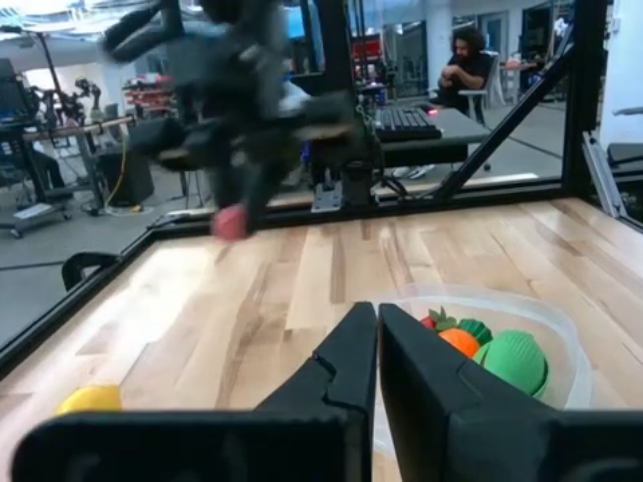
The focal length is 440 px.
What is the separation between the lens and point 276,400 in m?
0.060

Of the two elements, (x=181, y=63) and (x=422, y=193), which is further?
(x=422, y=193)

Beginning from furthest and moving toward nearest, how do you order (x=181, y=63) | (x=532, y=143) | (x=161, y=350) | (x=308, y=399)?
1. (x=532, y=143)
2. (x=161, y=350)
3. (x=181, y=63)
4. (x=308, y=399)

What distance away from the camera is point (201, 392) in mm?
370

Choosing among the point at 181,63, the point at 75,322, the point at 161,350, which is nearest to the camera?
the point at 181,63

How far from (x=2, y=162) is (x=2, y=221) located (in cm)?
51.4

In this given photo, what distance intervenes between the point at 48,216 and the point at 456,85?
11.766 ft

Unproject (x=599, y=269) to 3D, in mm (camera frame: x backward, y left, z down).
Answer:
(-473, -312, 32)

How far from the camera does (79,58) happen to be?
4032 millimetres

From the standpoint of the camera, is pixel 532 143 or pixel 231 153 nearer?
pixel 231 153

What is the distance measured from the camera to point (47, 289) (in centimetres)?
255.5

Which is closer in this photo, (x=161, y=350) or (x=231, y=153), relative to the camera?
(x=231, y=153)

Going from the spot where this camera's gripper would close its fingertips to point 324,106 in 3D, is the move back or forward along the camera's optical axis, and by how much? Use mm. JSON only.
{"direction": "forward", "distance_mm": 212}

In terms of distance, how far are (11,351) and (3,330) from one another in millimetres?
2171

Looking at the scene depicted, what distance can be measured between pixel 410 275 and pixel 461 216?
0.216 meters

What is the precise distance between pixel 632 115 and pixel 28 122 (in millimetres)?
4298

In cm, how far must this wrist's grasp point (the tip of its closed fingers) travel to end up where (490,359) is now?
21.3

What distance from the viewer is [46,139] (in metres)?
3.719

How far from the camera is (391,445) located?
0.290 metres

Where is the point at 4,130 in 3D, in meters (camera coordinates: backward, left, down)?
(-3.563, 2.558, -0.893)

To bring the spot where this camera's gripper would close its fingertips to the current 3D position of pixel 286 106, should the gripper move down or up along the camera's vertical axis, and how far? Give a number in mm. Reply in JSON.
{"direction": "up", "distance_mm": 124}

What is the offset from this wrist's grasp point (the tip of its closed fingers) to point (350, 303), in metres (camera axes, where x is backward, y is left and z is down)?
(-0.369, -0.018, 0.049)

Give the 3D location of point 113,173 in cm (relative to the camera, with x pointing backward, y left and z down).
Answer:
(-375.3, 177.7, -57.7)

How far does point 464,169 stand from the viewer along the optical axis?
2.360 feet

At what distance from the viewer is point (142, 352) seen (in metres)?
0.439

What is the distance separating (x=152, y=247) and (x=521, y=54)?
4.348 metres

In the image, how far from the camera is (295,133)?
13.09 inches
